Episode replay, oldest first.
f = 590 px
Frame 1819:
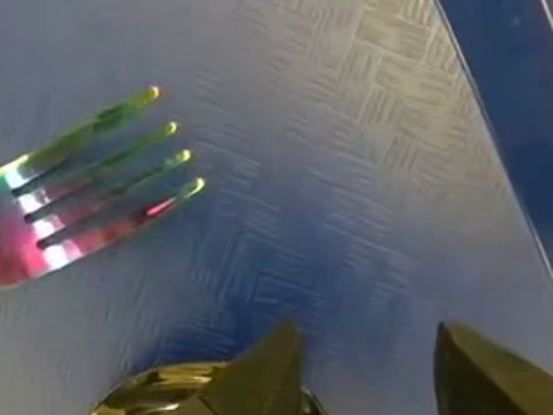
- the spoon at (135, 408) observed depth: 13.5 cm.
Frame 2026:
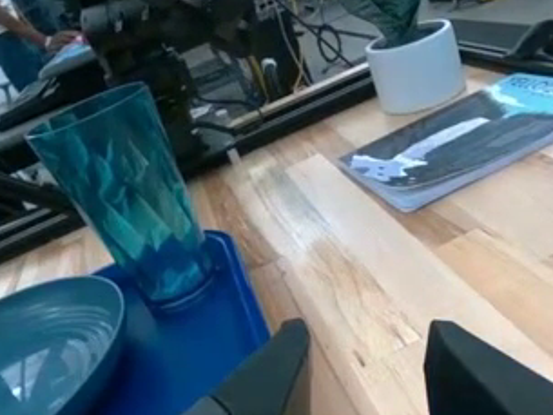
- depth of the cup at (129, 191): 40.2 cm.
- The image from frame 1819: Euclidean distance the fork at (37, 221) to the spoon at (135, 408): 4.9 cm.
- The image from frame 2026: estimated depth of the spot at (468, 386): 7.7 cm.
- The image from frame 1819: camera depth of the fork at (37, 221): 13.8 cm.
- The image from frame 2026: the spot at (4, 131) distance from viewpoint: 109.0 cm.
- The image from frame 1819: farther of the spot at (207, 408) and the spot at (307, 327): The spot at (307, 327).
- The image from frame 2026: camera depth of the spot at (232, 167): 71.1 cm.
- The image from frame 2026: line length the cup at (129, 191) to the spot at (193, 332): 10.8 cm.
